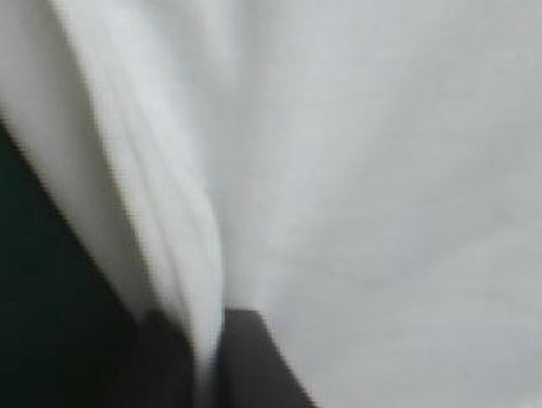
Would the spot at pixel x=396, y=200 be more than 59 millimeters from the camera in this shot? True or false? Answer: true
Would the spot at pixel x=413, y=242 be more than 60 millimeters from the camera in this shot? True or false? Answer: true
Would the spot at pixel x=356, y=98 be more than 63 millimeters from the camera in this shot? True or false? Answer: true
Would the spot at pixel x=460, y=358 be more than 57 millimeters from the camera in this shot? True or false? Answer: true
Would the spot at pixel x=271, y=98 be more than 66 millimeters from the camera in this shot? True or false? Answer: true
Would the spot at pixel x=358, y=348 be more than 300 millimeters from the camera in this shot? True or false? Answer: false
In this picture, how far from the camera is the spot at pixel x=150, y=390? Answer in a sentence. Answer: Its depth is about 93 millimeters.
